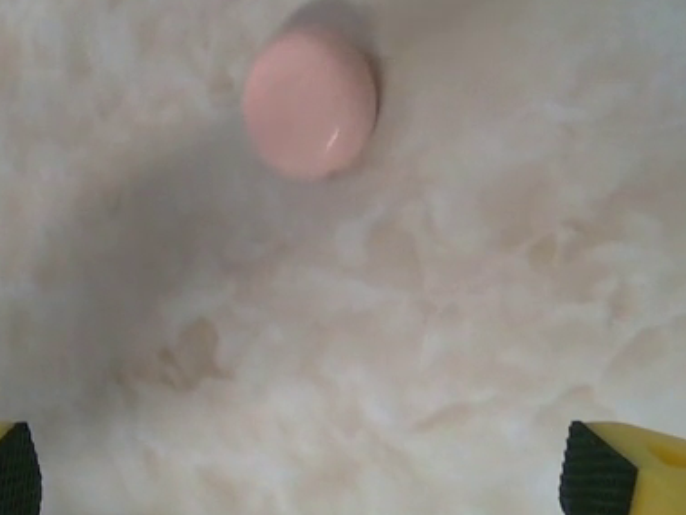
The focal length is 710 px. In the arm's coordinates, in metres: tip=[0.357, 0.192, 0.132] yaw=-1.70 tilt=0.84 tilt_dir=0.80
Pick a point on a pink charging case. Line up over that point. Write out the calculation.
Pink charging case: pixel (311, 100)
Spot straight below the gripper: (610, 329)
Offset right in the image ~ -0.082 m
Offset up in the image ~ 0.065 m
Image right, in the arm's axes = (cos(yaw), sin(yaw)) = (cos(-1.70), sin(-1.70)) = (-0.129, -0.992)
Image up, in the arm's axes = (-sin(yaw), cos(yaw)) = (0.992, -0.129)
Move = offset right * image right + offset up * image up = -0.082 * (-0.129, -0.992) + 0.065 * (0.992, -0.129) = (0.075, 0.073) m
Goal = tip + move = (0.357, 0.192) + (0.075, 0.073) = (0.432, 0.265) m
Distance to move = sqrt(0.075**2 + 0.073**2) = 0.105 m
Lined up to begin with (within 0.02 m)? 0.105 >= 0.02, so no
